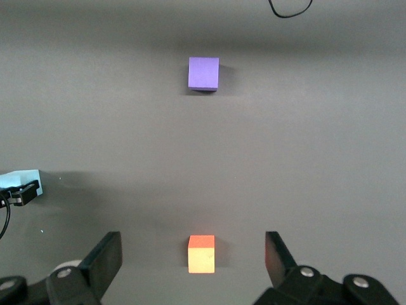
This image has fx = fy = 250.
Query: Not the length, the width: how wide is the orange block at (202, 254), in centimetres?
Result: 6.2 cm, roughly.
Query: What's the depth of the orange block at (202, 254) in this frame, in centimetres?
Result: It's 55.6 cm away.
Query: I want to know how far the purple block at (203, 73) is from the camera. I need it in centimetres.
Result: It's 50.2 cm away.
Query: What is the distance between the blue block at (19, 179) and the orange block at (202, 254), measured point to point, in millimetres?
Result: It's about 446 mm.
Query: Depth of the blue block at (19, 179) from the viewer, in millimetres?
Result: Somewhere near 550 mm.
